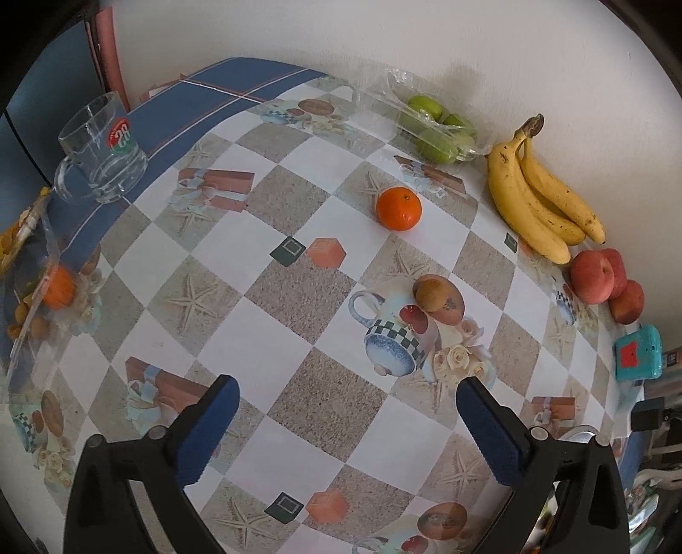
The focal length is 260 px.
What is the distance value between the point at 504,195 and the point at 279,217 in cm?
24.7

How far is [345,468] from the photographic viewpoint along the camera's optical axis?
0.16 metres

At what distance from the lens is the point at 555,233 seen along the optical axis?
0.24m

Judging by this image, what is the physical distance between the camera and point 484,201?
0.902 ft

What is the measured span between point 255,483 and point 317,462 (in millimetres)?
49

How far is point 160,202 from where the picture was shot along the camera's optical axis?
0.671 feet

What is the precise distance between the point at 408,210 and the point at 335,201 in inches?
2.69

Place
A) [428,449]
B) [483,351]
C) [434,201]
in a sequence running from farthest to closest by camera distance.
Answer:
1. [434,201]
2. [483,351]
3. [428,449]

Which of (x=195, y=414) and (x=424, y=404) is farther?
(x=424, y=404)

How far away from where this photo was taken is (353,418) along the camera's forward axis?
175 millimetres

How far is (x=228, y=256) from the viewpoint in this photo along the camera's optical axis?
19.9 cm

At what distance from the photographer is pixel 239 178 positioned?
8.82 inches

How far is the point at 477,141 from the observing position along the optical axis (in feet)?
0.78

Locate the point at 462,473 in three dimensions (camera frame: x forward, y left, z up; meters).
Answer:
(0.170, -0.098, -0.146)

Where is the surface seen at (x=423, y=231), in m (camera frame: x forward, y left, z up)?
(0.235, -0.074, 0.065)

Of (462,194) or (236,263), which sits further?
(462,194)

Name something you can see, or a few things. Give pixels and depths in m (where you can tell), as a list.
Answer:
- glass mug (100,149)
- small brown fruit (429,294): 0.196 m

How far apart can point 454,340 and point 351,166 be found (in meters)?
0.20
